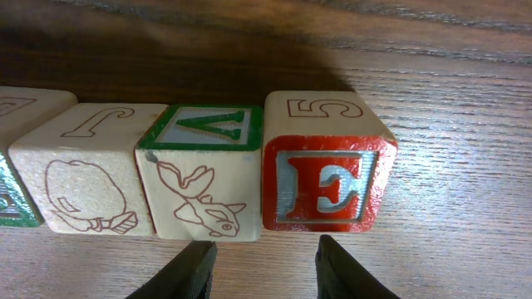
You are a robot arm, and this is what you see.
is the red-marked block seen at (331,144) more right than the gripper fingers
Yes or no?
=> Yes.
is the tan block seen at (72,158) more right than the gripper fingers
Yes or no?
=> No.
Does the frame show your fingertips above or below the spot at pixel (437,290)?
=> Above.
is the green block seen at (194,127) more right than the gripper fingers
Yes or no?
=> No.
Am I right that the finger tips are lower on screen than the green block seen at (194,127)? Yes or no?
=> Yes.
